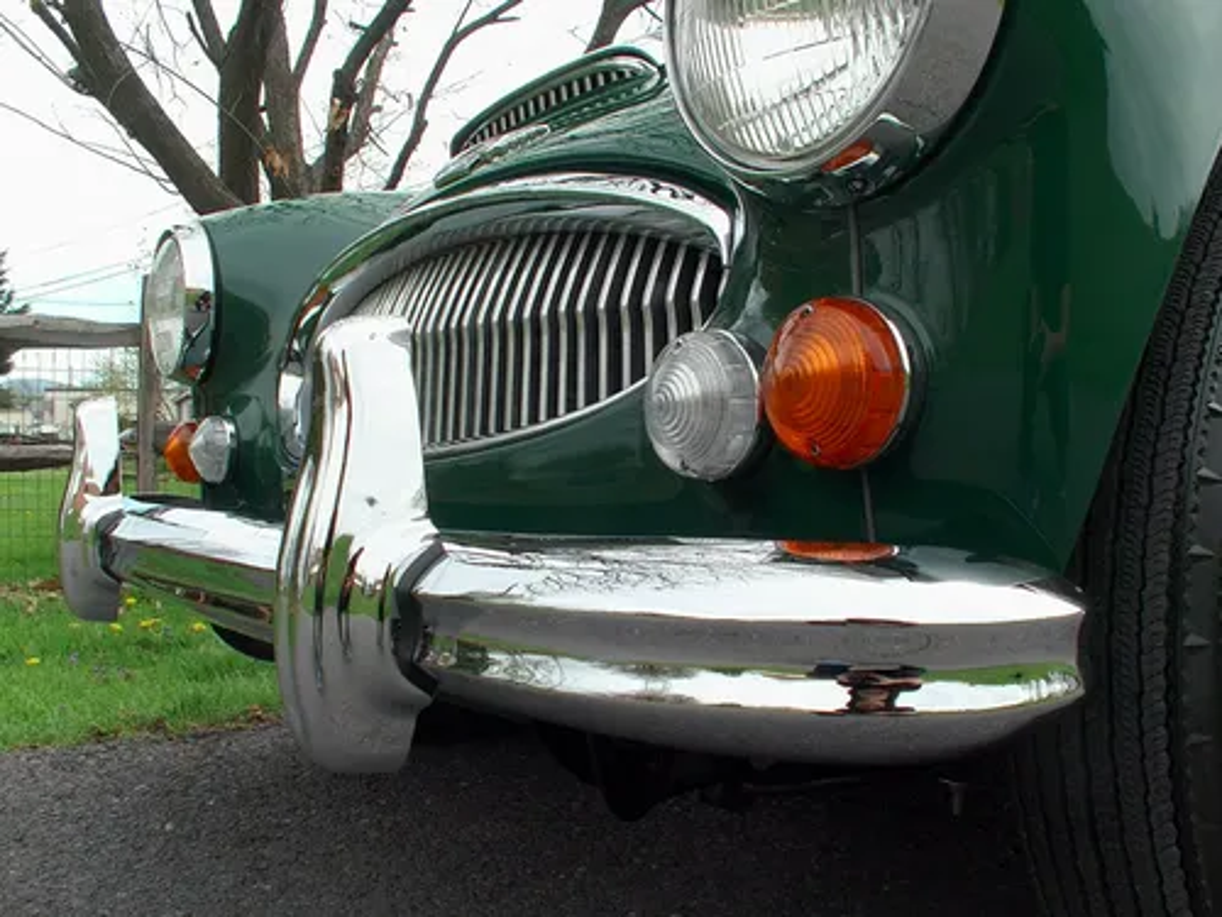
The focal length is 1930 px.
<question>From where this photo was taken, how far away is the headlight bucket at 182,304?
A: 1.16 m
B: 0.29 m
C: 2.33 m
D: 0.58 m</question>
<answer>C</answer>
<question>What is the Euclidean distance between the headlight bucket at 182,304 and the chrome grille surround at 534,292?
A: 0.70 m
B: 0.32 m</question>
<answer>A</answer>
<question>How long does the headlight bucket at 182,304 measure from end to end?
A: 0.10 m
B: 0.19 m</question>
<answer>B</answer>
